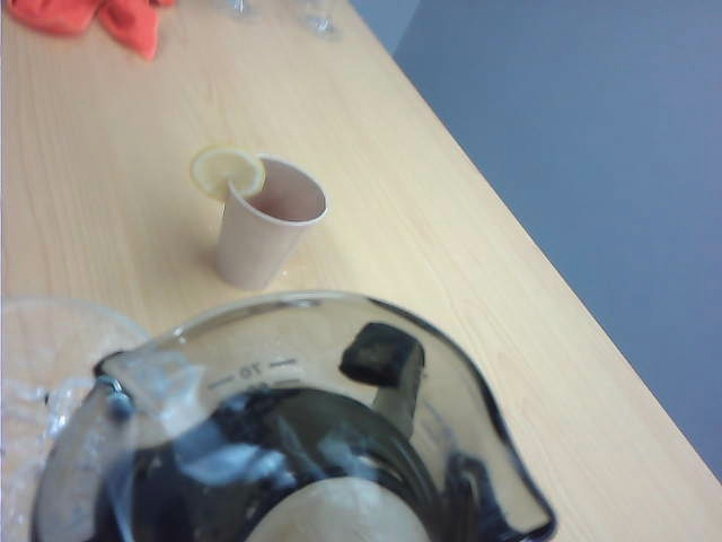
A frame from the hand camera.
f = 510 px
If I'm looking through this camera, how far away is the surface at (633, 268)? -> 131.7 cm
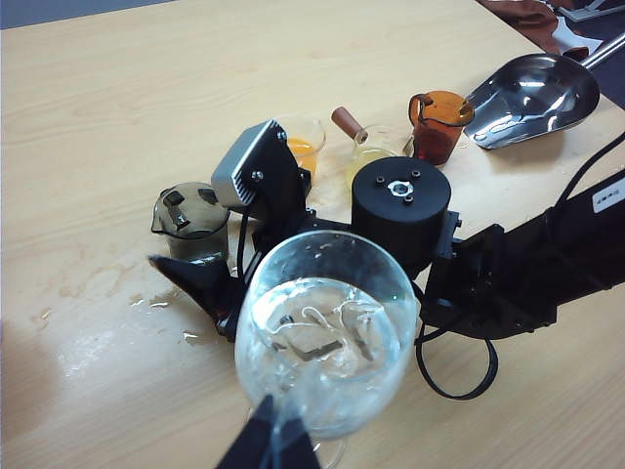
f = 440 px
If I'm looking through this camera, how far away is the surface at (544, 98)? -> 56.5 cm
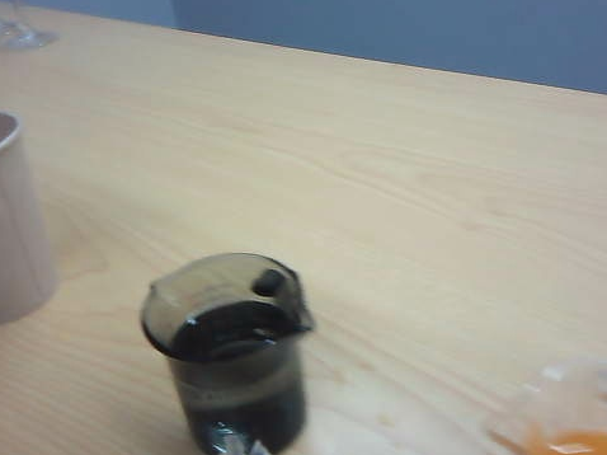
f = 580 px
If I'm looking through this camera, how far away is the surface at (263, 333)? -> 23.5 cm
